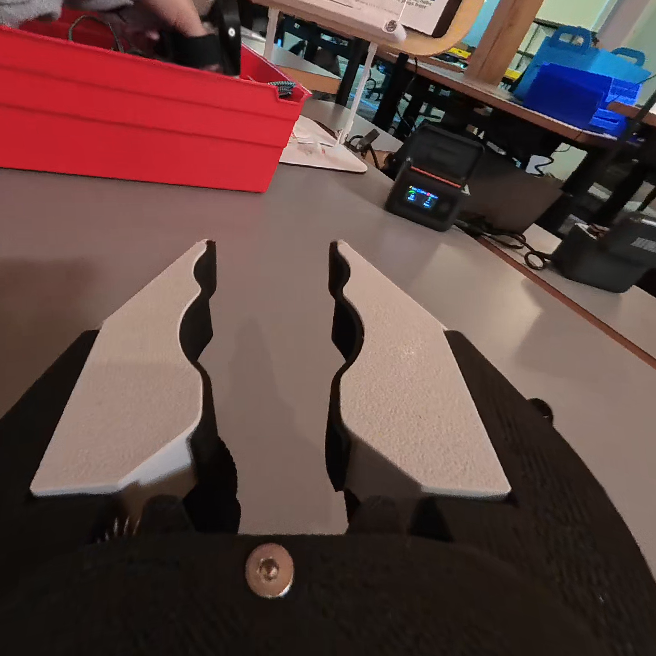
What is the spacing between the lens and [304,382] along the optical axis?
0.235 meters

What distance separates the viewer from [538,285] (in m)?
0.451

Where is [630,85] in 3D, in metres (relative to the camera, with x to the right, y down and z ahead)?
(1.102, -0.907, 1.611)

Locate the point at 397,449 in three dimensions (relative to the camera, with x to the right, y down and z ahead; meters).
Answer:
(0.011, 0.019, 0.073)

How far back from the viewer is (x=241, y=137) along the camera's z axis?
1.114 feet

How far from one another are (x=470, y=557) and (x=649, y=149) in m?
1.793

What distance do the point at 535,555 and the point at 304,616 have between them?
32mm

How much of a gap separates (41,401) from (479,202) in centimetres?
59.3

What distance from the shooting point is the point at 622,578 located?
0.062 metres

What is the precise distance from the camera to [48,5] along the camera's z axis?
0.772 feet

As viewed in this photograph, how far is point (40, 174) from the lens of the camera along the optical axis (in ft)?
0.955

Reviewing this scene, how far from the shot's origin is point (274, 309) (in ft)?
0.895

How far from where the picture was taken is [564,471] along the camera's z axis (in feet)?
0.241

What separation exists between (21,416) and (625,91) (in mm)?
2122

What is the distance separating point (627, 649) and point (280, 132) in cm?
37.0

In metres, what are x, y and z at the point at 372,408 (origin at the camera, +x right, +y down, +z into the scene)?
(0.007, 0.014, 0.079)

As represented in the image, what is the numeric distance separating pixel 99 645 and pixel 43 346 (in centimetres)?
18.5

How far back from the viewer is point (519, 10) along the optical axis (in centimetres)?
241.8
